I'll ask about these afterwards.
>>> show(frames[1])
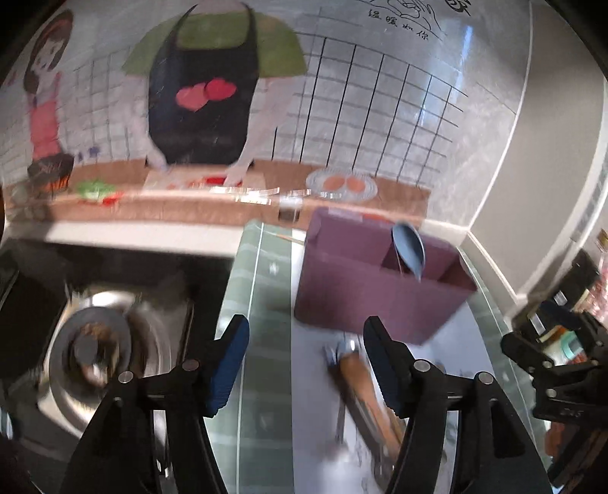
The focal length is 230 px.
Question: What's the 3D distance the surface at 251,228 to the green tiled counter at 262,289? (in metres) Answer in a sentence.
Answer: The real-world distance between the surface at 251,228 and the green tiled counter at 262,289 is approximately 0.116 m.

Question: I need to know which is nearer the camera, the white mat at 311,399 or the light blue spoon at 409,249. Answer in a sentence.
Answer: Comparing the white mat at 311,399 with the light blue spoon at 409,249, the nearer to the camera is the white mat.

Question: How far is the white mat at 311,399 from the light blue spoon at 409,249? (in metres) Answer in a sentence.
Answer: The light blue spoon at 409,249 lies at a distance from the white mat at 311,399 of about 0.189 m.

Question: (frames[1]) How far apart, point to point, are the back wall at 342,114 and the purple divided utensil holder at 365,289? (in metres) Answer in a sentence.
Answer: A string stretched from the back wall at 342,114 to the purple divided utensil holder at 365,289 would measure 0.237 m.

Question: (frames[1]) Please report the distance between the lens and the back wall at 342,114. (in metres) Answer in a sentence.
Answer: The estimated depth of the back wall at 342,114 from the camera is 0.277 m.

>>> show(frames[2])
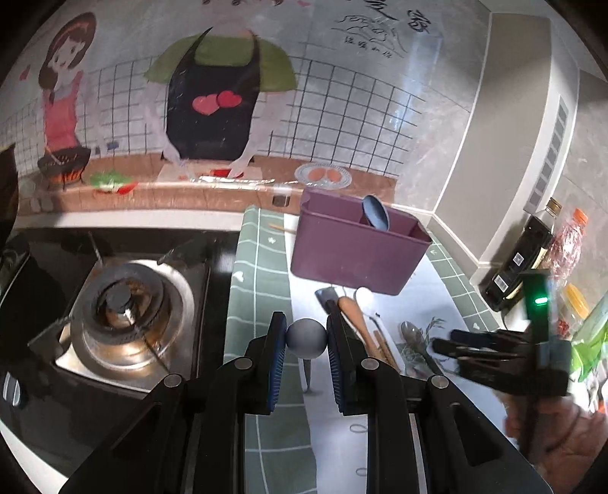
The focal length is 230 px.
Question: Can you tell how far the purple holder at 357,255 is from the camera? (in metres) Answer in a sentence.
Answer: From the lens, the purple holder at 357,255 is about 0.306 m away.

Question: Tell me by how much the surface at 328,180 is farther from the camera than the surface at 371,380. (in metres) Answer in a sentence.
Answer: Measured from the camera, the surface at 328,180 sits behind the surface at 371,380 by 0.383 m.

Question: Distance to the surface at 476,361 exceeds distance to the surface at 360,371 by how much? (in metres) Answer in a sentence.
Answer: The camera's distance to the surface at 476,361 is greater than its distance to the surface at 360,371 by 0.084 m.

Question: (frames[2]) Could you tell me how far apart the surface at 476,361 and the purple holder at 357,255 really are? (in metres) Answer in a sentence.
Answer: Between the surface at 476,361 and the purple holder at 357,255, the distance is 0.200 m.

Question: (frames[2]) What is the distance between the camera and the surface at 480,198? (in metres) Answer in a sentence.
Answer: The surface at 480,198 sits 0.390 m from the camera.

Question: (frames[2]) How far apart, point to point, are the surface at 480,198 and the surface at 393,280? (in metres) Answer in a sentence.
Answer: Between the surface at 480,198 and the surface at 393,280, the distance is 0.301 m.

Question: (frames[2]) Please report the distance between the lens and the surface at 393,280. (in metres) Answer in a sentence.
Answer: The camera is separated from the surface at 393,280 by 0.332 m.

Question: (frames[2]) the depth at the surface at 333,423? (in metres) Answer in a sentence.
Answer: The camera sees the surface at 333,423 at a depth of 0.185 m.

